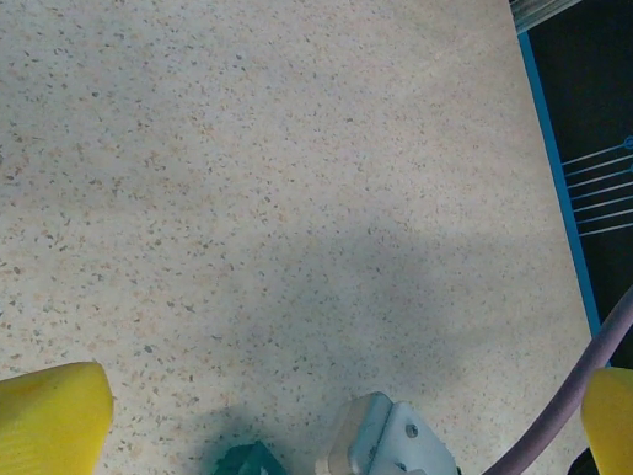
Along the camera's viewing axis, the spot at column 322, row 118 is 38.3 centimetres out.
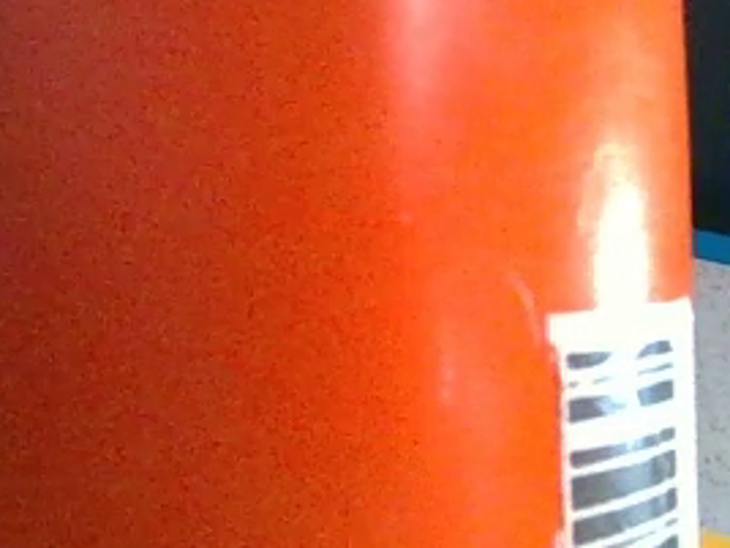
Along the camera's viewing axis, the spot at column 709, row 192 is 61.9 centimetres out.
